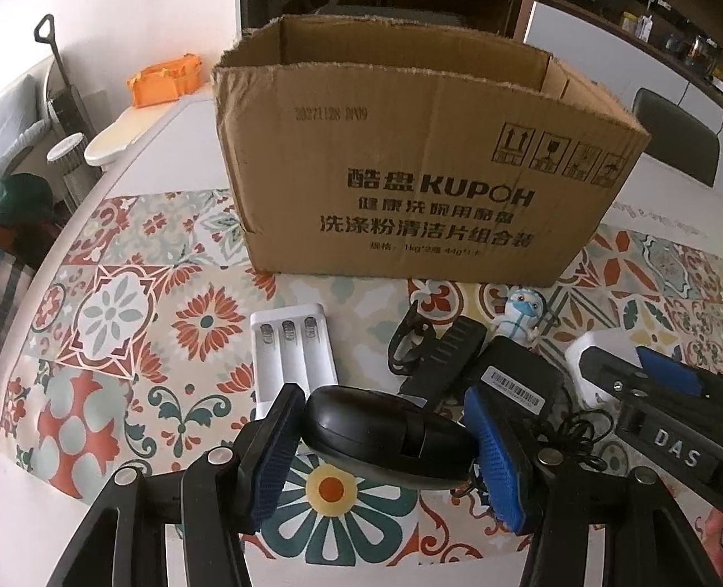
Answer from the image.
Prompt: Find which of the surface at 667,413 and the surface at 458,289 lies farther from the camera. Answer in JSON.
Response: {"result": "surface at 458,289"}

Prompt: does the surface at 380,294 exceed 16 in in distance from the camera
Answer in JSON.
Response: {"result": false}

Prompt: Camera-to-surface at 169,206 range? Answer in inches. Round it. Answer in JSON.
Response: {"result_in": 11}

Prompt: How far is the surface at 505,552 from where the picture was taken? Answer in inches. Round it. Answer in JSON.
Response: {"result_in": 5}

